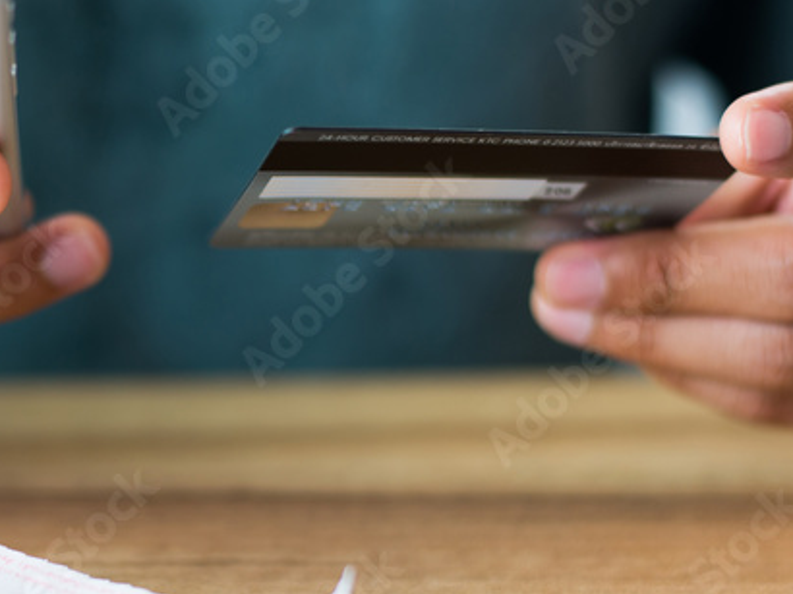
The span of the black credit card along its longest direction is 8 cm.
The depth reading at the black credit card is 29 cm.
